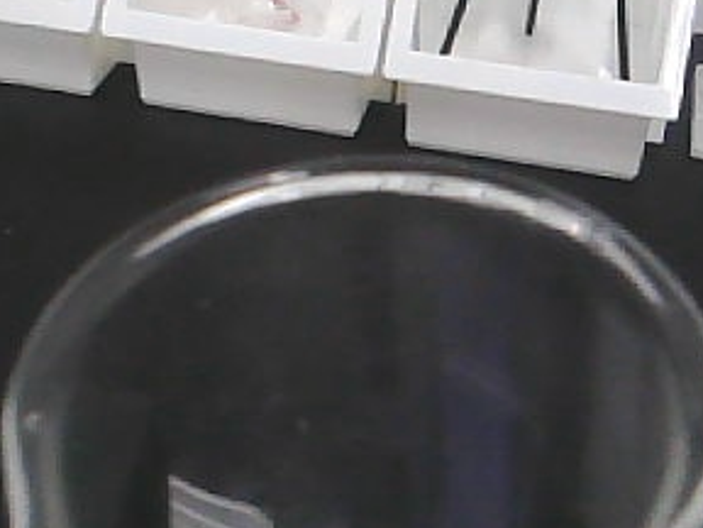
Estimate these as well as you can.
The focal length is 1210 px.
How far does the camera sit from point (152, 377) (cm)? 11.3 cm
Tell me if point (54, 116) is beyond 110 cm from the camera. No
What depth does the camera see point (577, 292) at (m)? 0.110 m
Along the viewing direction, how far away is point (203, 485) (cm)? 12.3 cm
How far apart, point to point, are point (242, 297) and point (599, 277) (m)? 0.034 m
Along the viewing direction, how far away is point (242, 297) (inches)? 4.6 in
